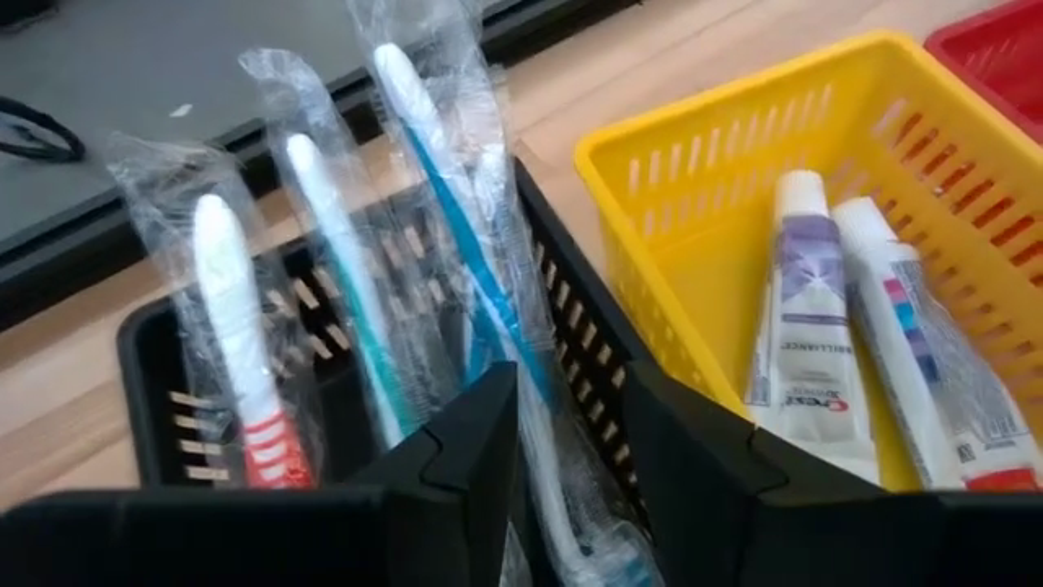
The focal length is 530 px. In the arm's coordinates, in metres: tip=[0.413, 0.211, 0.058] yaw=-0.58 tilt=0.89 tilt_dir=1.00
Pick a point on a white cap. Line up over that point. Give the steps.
White cap: pixel (799, 188)
Where the gripper would land: (571, 414)
Error right in the picture ≈ 0.082 m
Error up in the picture ≈ 0.083 m
Picture right, in the arm's axes = (cos(yaw), sin(yaw)) = (cos(-0.58), sin(-0.58)) = (0.836, -0.548)
Picture up, in the arm's axes = (-sin(yaw), cos(yaw)) = (0.548, 0.836)
Move = error right × picture right + error up × picture up = 0.082 × (0.836, -0.548) + 0.083 × (0.548, 0.836) = (0.114, 0.024) m
Target = tip + move = (0.413, 0.211) + (0.114, 0.024) = (0.527, 0.235) m
Distance to move = √(0.114² + 0.024²) = 0.116 m
Lined up already (within 0.02 m)? 0.116 ≥ 0.02, so no
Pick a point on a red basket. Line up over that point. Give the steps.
Red basket: pixel (986, 48)
Where the gripper would land: (571, 414)
Error right in the picture ≈ 0.139 m
Error up in the picture ≈ 0.116 m
Picture right, in the arm's axes = (cos(yaw), sin(yaw)) = (cos(-0.58), sin(-0.58)) = (0.836, -0.548)
Picture up, in the arm's axes = (-sin(yaw), cos(yaw)) = (0.548, 0.836)
Move = error right × picture right + error up × picture up = 0.139 × (0.836, -0.548) + 0.116 × (0.548, 0.836) = (0.180, 0.021) m
Target = tip + move = (0.413, 0.211) + (0.180, 0.021) = (0.593, 0.232) m
Distance to move = √(0.180² + 0.021²) = 0.181 m
Lined up already (within 0.02 m)? 0.181 ≥ 0.02, so no
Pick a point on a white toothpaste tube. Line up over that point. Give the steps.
White toothpaste tube: pixel (968, 439)
Where the gripper would land: (571, 414)
Error right in the picture ≈ 0.115 m
Error up in the picture ≈ 0.002 m
Picture right, in the arm's axes = (cos(yaw), sin(yaw)) = (cos(-0.58), sin(-0.58)) = (0.836, -0.548)
Picture up, in the arm's axes = (-sin(yaw), cos(yaw)) = (0.548, 0.836)
Move = error right × picture right + error up × picture up = 0.115 × (0.836, -0.548) + 0.002 × (0.548, 0.836) = (0.097, -0.061) m
Target = tip + move = (0.413, 0.211) + (0.097, -0.061) = (0.510, 0.150) m
Distance to move = √(0.097² + (-0.061)²) = 0.115 m
Lined up already (within 0.02 m)? 0.115 ≥ 0.02, so no
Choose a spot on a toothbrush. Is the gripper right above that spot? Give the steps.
Toothbrush: pixel (248, 366)
Where the gripper would land: (571, 414)
Error right in the picture ≈ -0.067 m
Error up in the picture ≈ 0.004 m
Picture right, in the arm's axes = (cos(yaw), sin(yaw)) = (cos(-0.58), sin(-0.58)) = (0.836, -0.548)
Picture up, in the arm's axes = (-sin(yaw), cos(yaw)) = (0.548, 0.836)
Move = error right × picture right + error up × picture up = -0.067 × (0.836, -0.548) + 0.004 × (0.548, 0.836) = (-0.054, 0.040) m
Target = tip + move = (0.413, 0.211) + (-0.054, 0.040) = (0.359, 0.251) m
Distance to move = √((-0.054)² + 0.040²) = 0.067 m
Lined up (within 0.02 m)? 0.067 ≥ 0.02, so no
